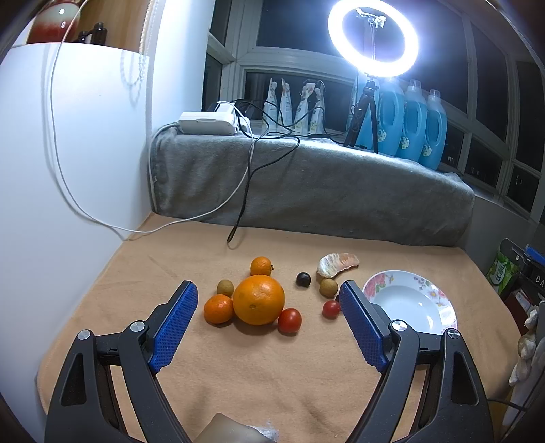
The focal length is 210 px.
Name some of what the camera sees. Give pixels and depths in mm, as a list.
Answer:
- tan worktop (272, 375): 188 mm
- big orange (258, 300): 223 mm
- red tomato (289, 320): 237 mm
- small mandarin (219, 308): 239 mm

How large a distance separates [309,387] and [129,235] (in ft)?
1.368

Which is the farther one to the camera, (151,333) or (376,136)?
(376,136)

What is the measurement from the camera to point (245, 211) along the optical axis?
17.49 inches

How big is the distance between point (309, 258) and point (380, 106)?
583 millimetres

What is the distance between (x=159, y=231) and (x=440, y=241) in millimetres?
706

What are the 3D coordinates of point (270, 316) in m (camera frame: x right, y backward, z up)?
(0.002, -0.227, -0.103)

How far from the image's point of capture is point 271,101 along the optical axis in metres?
0.743

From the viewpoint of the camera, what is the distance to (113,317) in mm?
213

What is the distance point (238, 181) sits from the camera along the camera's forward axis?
1.351 feet

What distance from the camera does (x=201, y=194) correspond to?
428 millimetres

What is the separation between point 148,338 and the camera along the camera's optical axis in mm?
64

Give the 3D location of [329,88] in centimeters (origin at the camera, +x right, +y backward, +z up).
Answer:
(32.9, -92.3, 74.9)

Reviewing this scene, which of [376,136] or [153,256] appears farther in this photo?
[376,136]

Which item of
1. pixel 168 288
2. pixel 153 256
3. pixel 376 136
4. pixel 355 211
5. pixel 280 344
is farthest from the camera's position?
pixel 376 136

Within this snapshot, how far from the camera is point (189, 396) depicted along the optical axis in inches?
5.99

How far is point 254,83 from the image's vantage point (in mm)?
952

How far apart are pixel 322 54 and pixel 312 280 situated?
1.111 meters
